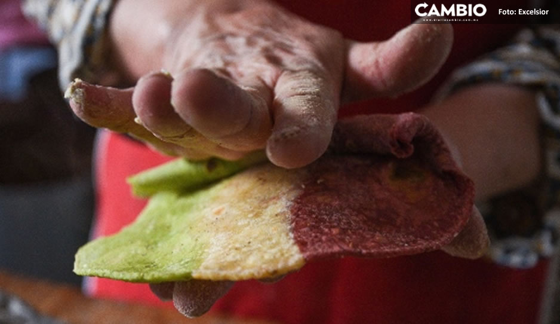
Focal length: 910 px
How long is the tricolor tortilla at column 298, row 211? Tell me briefly.
Somewhere around 145 millimetres.
